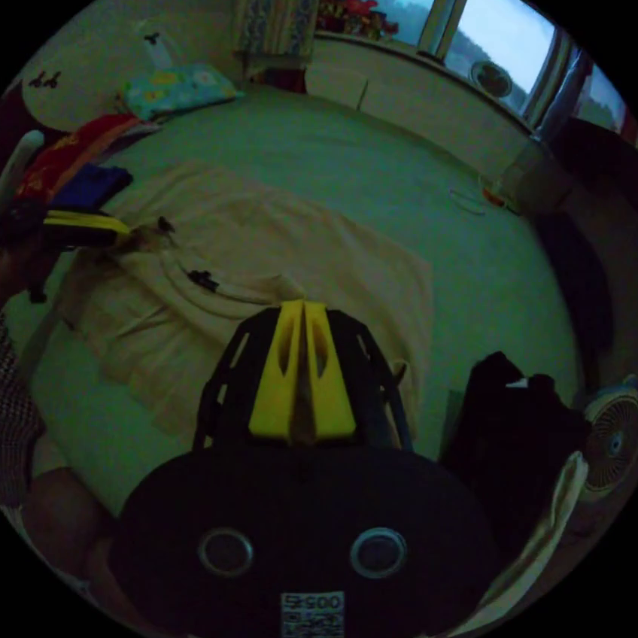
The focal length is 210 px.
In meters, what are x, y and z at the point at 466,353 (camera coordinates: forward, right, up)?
(0.352, 0.284, -0.067)

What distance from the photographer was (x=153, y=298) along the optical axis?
0.926 feet

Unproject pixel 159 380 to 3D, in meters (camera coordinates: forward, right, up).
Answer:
(0.237, -0.220, -0.088)

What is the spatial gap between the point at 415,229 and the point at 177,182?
611 millimetres

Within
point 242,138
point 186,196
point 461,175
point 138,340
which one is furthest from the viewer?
point 461,175

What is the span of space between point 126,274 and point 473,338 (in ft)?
2.26

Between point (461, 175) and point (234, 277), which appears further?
point (461, 175)

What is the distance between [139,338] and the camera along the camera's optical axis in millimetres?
253

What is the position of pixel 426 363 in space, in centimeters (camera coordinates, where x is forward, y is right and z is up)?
(32.5, 17.9, -7.3)

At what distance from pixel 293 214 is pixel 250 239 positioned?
0.11m

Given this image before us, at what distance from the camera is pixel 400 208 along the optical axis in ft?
1.70

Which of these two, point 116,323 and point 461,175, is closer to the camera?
point 116,323

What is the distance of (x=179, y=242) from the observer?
1.080 feet

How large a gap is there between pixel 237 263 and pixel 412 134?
1.62 metres

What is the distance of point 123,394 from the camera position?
0.22 meters

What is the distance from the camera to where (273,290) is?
1.050 ft

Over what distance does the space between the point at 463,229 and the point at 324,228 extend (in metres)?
0.50

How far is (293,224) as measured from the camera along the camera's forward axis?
0.39 m

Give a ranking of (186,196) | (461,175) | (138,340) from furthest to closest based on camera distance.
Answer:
(461,175) → (186,196) → (138,340)

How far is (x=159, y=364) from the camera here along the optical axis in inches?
9.67

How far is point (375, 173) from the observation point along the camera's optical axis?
58.9cm

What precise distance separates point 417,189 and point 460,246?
0.26 metres

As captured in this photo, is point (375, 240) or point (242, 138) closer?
point (375, 240)
